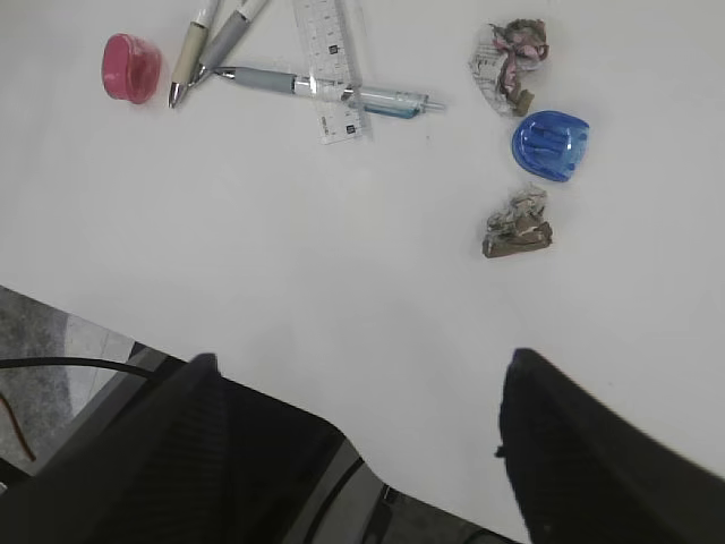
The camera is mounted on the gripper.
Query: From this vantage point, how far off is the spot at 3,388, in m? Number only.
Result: 1.241
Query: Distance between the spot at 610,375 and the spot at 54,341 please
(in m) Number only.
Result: 1.160
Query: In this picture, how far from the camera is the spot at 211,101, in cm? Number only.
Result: 36.6
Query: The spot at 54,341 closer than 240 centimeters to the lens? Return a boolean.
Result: True
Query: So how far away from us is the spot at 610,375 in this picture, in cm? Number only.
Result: 33.6
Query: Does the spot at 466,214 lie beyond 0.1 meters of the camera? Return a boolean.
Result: True
